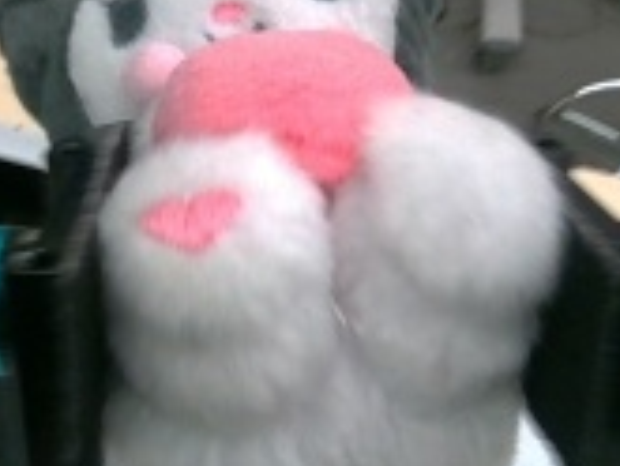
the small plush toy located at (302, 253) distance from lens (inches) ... 3.2
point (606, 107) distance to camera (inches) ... 55.0
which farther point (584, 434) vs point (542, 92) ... point (542, 92)
